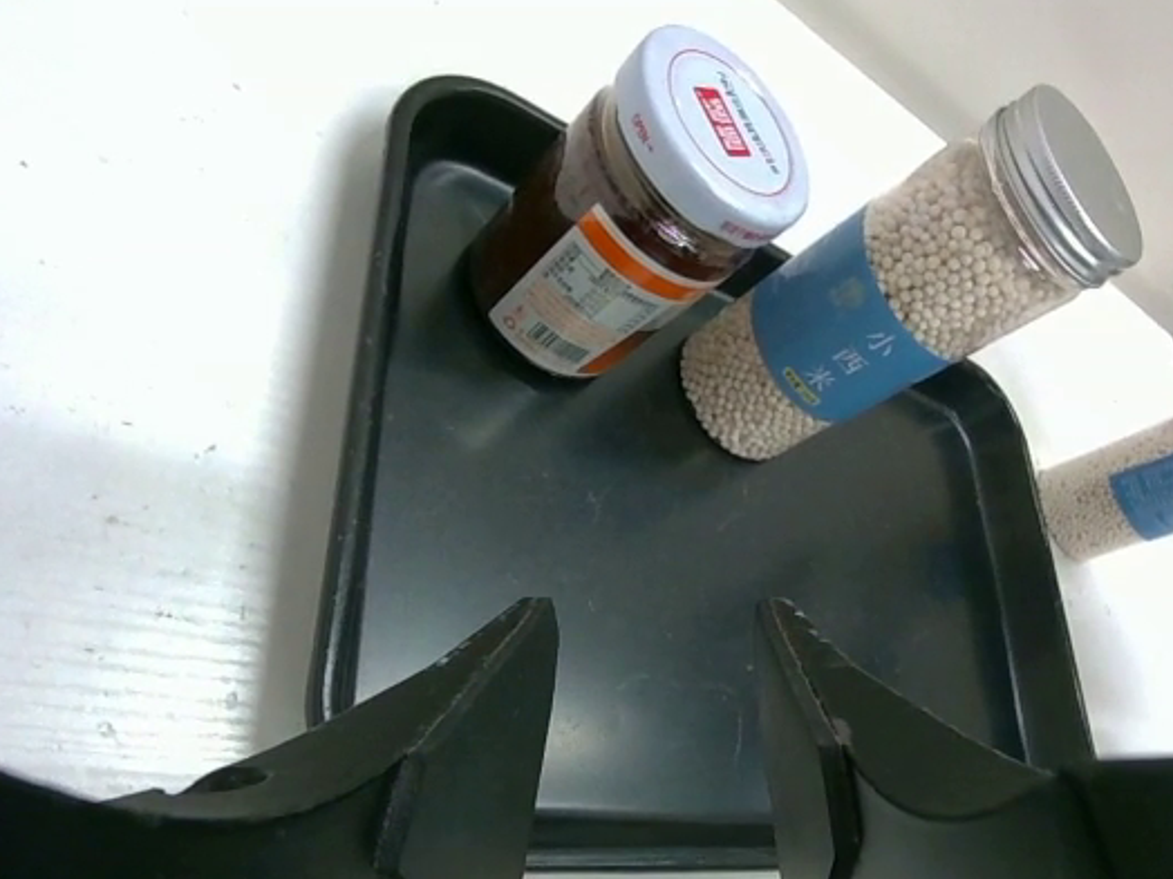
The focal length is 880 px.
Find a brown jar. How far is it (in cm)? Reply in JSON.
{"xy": [679, 171], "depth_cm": 21.3}
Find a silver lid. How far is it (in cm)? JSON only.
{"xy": [1057, 171], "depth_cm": 22.6}
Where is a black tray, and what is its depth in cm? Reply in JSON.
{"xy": [500, 484], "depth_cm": 26.1}
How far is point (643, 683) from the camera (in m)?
0.270
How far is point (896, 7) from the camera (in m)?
0.526
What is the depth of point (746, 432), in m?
0.318
